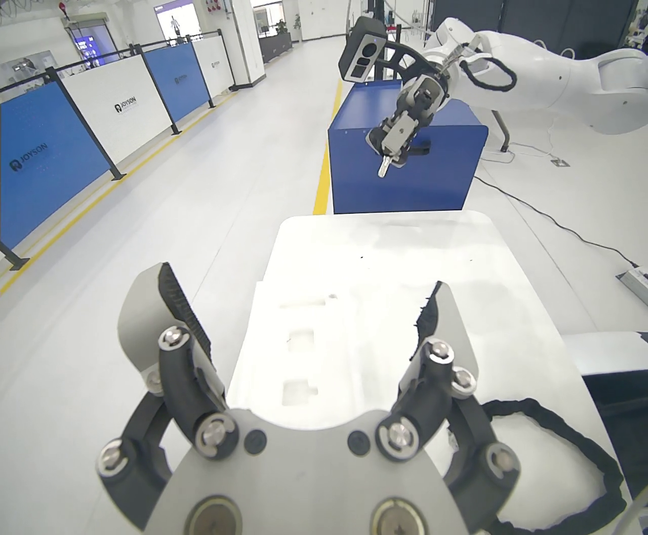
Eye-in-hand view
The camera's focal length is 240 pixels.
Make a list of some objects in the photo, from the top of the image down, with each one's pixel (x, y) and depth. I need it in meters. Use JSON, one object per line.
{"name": "white barrier panel", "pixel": [210, 52], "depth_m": 4.359}
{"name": "blue barrier panel", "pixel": [176, 72], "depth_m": 3.594}
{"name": "white barrier panel", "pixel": [119, 101], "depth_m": 2.751}
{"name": "blue metal cabinet", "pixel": [441, 179], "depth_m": 0.681}

